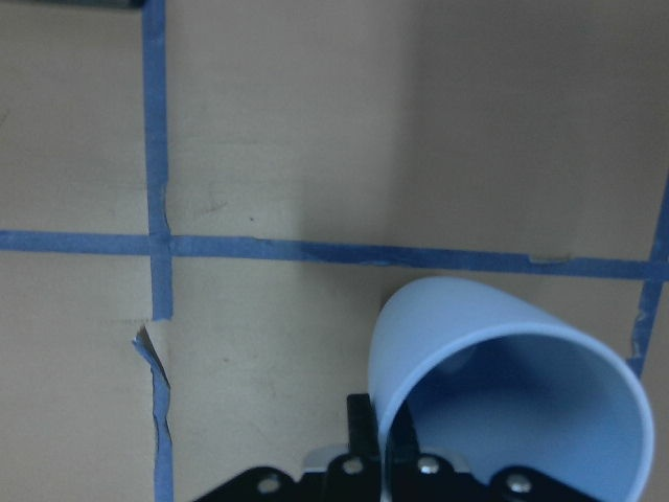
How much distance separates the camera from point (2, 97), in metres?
0.214 m
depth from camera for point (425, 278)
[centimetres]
23.5 cm
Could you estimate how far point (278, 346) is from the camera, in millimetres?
246 mm
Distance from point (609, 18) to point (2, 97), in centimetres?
27.0 cm
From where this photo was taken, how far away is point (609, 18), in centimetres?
21.1 cm
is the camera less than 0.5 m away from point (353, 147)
yes
